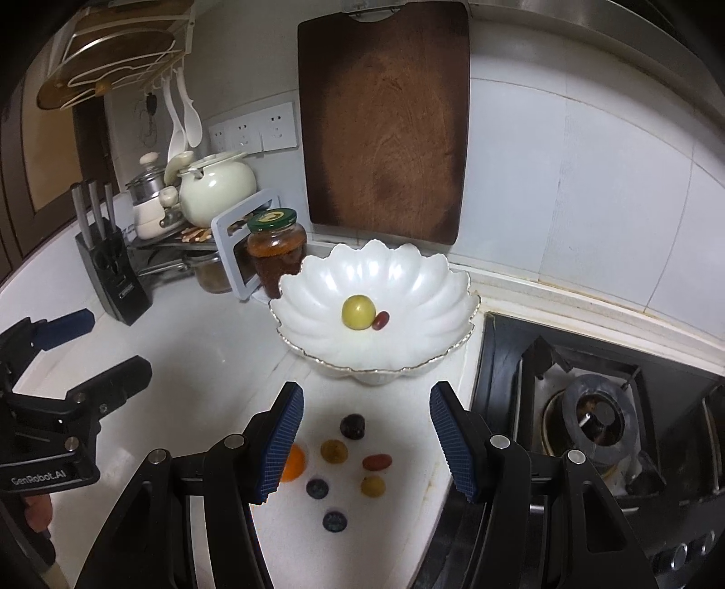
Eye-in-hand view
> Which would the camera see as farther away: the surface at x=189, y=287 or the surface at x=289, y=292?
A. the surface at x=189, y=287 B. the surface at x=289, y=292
A.
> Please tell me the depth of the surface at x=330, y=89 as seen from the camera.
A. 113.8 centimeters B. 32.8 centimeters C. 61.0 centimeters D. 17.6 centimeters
B.
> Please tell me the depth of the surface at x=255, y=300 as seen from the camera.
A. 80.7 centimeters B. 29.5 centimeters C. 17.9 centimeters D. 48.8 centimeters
D.
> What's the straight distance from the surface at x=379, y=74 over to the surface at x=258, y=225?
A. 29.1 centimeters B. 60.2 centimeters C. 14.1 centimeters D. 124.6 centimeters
A.
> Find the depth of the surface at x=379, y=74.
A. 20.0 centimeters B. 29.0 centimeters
B.
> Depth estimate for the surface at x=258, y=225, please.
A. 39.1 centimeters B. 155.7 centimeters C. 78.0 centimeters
A.
